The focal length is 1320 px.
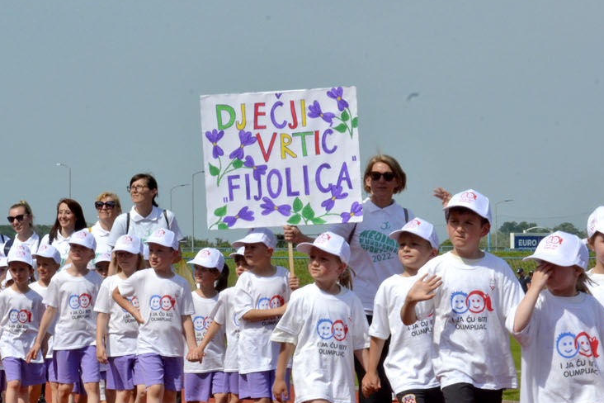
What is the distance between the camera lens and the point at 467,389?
25.3 ft

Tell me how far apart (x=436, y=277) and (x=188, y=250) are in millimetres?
52435

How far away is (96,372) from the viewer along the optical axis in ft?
40.8

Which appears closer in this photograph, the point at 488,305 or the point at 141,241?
the point at 488,305

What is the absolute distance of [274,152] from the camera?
40.2ft

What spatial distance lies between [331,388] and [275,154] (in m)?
3.86

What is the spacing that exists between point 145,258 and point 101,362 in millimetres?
1104

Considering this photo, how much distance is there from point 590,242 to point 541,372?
1260 mm

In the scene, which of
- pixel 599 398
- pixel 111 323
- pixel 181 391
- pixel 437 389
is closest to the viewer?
pixel 599 398

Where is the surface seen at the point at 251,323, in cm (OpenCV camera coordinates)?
(-42, 101, 1103)

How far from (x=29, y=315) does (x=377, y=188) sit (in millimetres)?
4155

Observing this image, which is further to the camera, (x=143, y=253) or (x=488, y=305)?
(x=143, y=253)

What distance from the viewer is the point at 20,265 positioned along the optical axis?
12.9 m

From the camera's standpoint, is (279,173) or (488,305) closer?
(488,305)

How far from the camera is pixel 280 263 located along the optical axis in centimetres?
5476

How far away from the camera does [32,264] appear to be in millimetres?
13080

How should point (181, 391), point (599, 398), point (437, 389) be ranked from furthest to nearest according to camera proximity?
point (181, 391)
point (437, 389)
point (599, 398)

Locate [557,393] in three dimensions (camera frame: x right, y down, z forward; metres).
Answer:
(1.34, 1.02, 7.18)

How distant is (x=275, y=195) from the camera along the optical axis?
12.2m

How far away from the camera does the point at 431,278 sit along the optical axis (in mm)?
7671

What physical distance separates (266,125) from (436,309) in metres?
4.78

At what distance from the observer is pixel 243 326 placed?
36.7 ft

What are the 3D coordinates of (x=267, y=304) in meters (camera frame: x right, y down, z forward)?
(-0.29, 0.86, 11.05)
